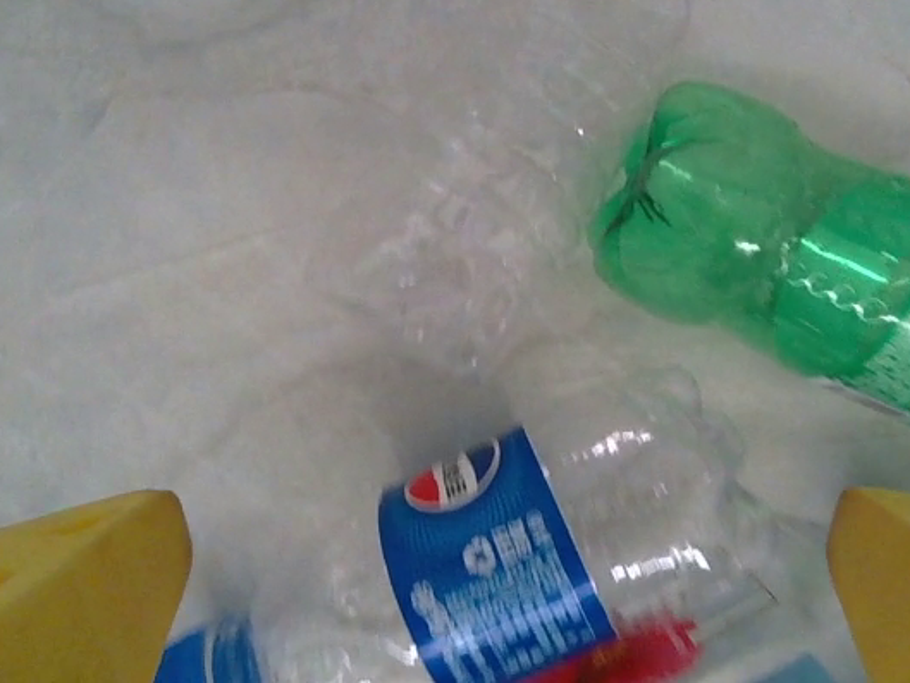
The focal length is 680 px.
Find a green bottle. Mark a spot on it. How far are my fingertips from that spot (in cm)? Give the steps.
Where the fingertips would meet: pixel (508, 528), depth ≈ 9.3 cm
Green bottle: pixel (897, 295), depth ≈ 15.8 cm
Ahead = object depth − fingertip depth = 15.8 − 9.3 = 6.5 cm
Right of the fingertips ≈ 9.2 cm
Down from the fingertips ≈ -3.0 cm
Straight-line distance = √(ahead² + right² + down²) = √(6.5² + 9.2² + (-3.0)²) = 11.7 cm
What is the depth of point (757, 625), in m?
0.215
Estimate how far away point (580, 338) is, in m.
0.209
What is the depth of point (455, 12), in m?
0.207
